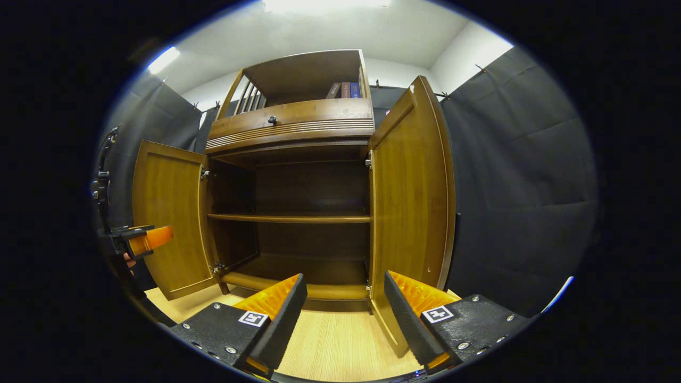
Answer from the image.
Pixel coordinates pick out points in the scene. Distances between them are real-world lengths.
Prompt: Now find how far the spot at <394, 164> is from the spot at <475, 217>.
Response: approx 92.2 cm

Prompt: Estimate the true distance between the spot at <384, 257> and the spot at <340, 317>.
Response: Best guess: 33.5 cm.

Prompt: Guess how far the spot at <340, 317> is from the lens.
Response: The spot at <340, 317> sits about 41.8 cm away.

Prompt: Which is at less depth: the spot at <384, 257> or the spot at <254, 230>?
Response: Pretty sure it's the spot at <384, 257>.

Prompt: How far back from the lens is the spot at <394, 164>?
Response: Looks like 26.9 cm.

Prompt: Compare the spot at <473, 169> with the spot at <276, 291>: which one is closer to the camera?
Response: The spot at <276, 291> is nearer the lens.

Prompt: Range to the spot at <475, 217>?
Response: Somewhere near 79.4 cm.

